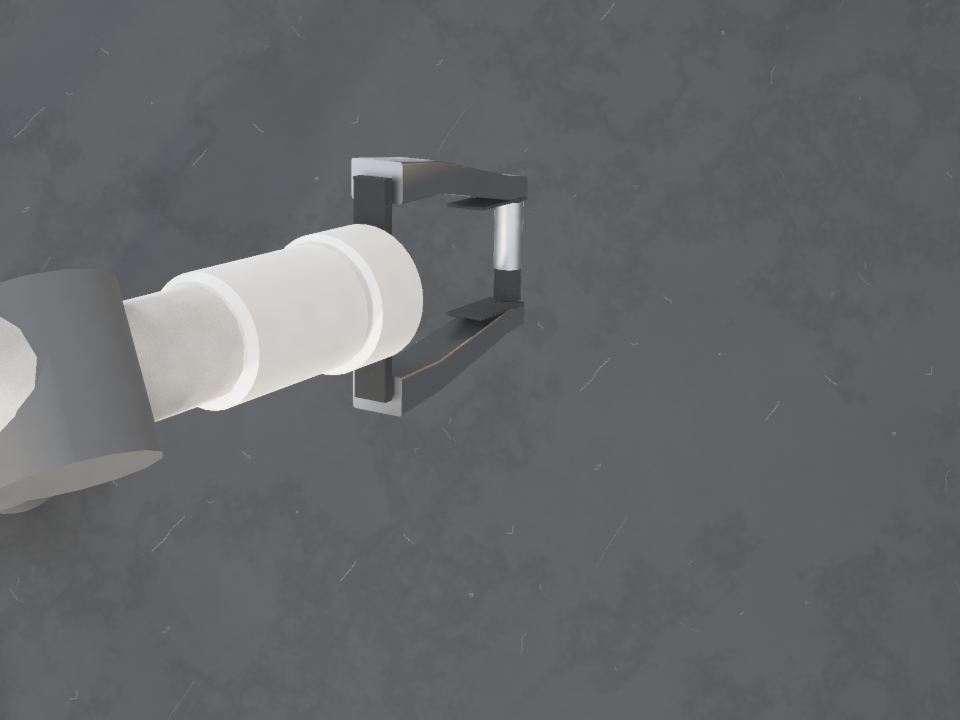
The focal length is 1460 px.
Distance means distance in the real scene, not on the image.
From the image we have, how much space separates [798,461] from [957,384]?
0.345 feet

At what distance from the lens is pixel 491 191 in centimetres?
68.5

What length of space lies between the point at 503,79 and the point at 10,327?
1.606 feet

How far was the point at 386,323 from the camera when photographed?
0.591 metres

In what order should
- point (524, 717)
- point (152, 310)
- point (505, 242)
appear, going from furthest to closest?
point (524, 717), point (505, 242), point (152, 310)

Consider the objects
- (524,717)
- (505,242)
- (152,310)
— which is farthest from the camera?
(524,717)

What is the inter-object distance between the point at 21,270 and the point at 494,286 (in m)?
0.310

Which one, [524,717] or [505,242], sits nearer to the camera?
[505,242]

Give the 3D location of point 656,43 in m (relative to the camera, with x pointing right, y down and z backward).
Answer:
(0.108, -0.193, -0.892)

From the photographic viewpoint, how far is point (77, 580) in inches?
32.86

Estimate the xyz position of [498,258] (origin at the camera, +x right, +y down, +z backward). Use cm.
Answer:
(0.9, -5.0, -72.5)

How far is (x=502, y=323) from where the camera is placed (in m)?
0.714

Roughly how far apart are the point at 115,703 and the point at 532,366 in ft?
0.999

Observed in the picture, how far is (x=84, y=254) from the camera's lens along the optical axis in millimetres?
867

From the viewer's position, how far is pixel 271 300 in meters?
0.538

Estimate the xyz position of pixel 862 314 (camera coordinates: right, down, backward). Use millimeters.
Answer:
(226, -27, -864)

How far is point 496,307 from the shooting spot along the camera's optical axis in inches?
28.24

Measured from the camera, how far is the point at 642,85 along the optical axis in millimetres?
887

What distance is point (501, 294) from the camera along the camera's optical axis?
0.728 meters

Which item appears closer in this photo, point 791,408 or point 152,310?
point 152,310

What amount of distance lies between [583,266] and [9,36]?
0.376 m

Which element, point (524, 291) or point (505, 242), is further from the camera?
point (524, 291)

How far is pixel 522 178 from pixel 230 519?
276mm
